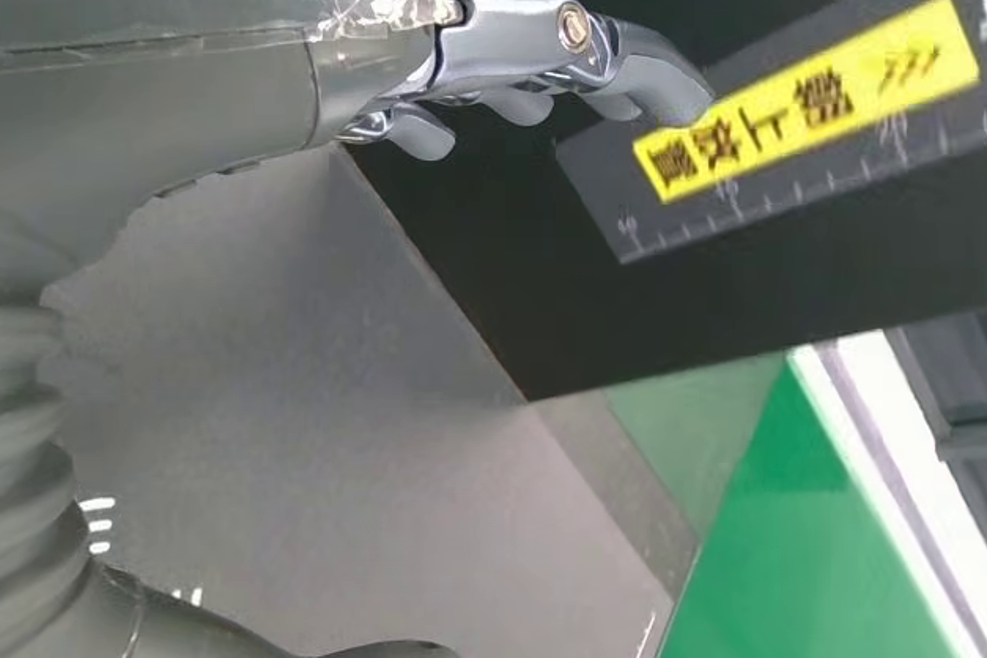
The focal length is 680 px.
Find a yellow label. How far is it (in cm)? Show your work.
Pixel: (899, 66)
Edge pixels: (652, 183), (965, 35)
Size in the image = √((965 - 652)² + (183 - 35)²) = 346 px
Physical size ≈ 8.1 cm
Distance = focal length × physical size / size in the image = 680 × 8.1 / 346 = 15.9 cm
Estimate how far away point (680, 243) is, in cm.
20.4
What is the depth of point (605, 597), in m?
0.288
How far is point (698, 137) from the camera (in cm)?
18.4
